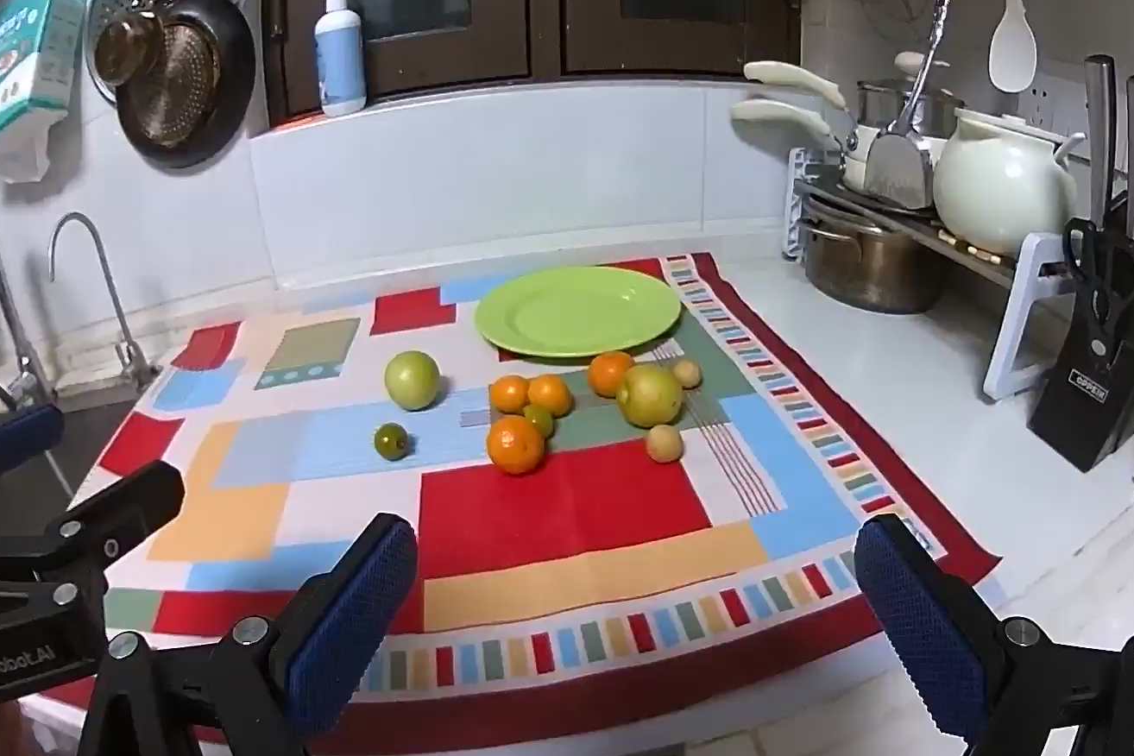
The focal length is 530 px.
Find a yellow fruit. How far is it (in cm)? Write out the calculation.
Location: (651, 393)
Endpoints: (621, 384), (679, 409)
Size in pixels = √((679 - 621)² + (409 - 384)²) = 63 px
Real size ≈ 4.8 cm
Distance from the camera = focal length · real size / size in pixels = 530 · 4.8 / 63 = 40.4 cm
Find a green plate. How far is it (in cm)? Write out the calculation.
Location: (564, 311)
Endpoints: (475, 312), (679, 312)
Size in pixels = 679 - 475 = 204 px
Real size ≈ 22.1 cm
Distance from the camera = focal length · real size / size in pixels = 530 · 22.1 / 204 = 57.4 cm
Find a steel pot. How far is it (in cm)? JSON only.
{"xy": [866, 265], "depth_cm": 58.5}
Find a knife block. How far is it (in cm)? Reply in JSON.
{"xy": [1086, 420], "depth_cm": 33.4}
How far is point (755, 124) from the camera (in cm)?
66.9
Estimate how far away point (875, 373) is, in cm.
48.7
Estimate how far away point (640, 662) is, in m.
0.242
